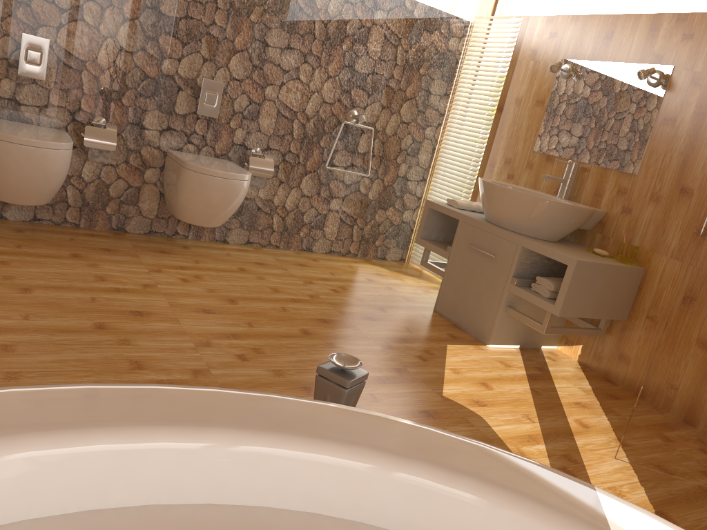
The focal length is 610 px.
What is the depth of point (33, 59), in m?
2.956
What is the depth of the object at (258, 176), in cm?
360.5
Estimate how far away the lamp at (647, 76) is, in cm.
291.3
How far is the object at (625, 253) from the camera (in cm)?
292.7
